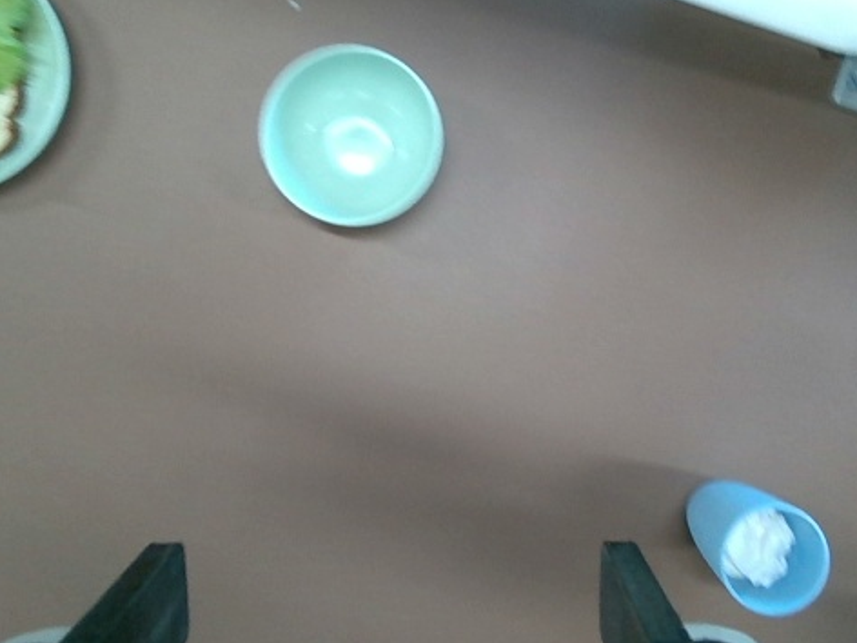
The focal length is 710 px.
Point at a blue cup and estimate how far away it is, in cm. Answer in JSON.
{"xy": [721, 502], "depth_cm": 54.7}
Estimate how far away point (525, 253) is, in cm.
58.9
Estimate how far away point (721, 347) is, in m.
0.59
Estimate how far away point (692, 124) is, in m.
0.59
